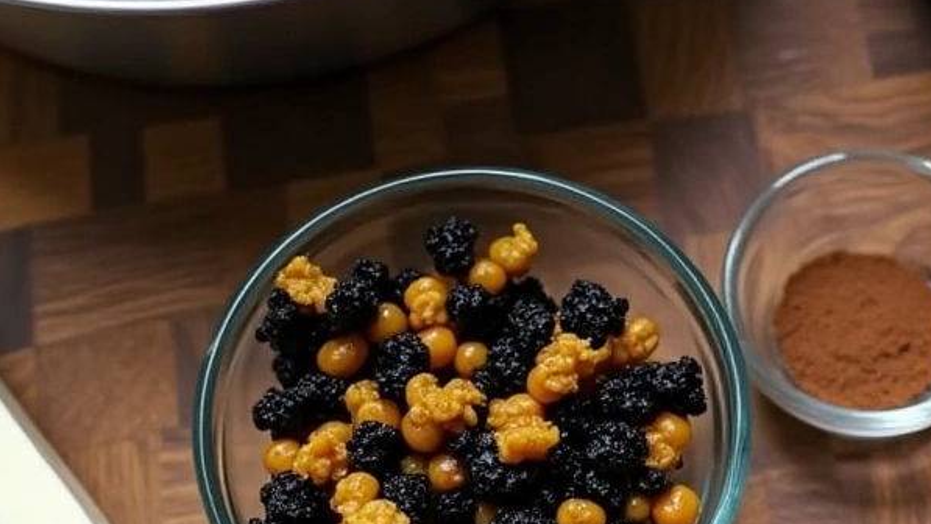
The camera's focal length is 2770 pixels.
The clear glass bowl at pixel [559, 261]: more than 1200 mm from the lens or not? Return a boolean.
false
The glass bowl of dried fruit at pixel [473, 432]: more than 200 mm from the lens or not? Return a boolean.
true
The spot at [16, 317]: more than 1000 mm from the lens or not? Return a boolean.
false
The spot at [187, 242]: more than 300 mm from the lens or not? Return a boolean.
true
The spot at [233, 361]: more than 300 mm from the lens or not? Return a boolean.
true
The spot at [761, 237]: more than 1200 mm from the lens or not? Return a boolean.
false
